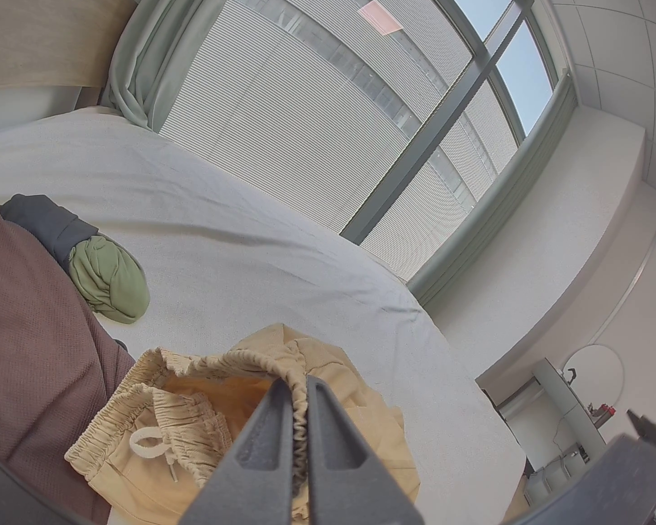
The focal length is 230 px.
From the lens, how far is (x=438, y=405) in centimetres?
56.6

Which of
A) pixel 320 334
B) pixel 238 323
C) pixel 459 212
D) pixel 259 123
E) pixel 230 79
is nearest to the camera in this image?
pixel 238 323

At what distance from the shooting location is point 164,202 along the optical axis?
1.514 ft

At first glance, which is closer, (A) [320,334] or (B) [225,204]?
(A) [320,334]

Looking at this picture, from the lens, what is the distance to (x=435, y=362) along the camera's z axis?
0.816m

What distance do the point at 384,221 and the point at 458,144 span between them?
771 mm

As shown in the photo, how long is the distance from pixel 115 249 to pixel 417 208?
1.686 m

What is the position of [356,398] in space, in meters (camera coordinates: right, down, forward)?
(0.016, 0.070, 0.111)

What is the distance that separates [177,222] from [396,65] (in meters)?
1.437

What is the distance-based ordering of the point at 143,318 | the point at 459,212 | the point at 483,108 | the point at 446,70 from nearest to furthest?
the point at 143,318 → the point at 446,70 → the point at 483,108 → the point at 459,212

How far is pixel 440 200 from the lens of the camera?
1643mm

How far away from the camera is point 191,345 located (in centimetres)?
27.1

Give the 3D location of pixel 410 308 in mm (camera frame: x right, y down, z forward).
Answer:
(419, 234, 1168)

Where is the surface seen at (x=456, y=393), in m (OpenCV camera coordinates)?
(0.452, 0.444, 0.704)

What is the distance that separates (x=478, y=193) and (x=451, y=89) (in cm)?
84.5

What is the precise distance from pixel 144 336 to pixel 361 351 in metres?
0.456

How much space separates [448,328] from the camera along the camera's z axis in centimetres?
194.0

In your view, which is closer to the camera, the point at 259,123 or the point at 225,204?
the point at 225,204

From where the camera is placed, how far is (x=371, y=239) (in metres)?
1.615

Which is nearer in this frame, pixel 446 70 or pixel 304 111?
pixel 304 111

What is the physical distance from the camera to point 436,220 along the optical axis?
1741 millimetres

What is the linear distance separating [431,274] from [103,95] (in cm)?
232.2

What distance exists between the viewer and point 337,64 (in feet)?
3.277
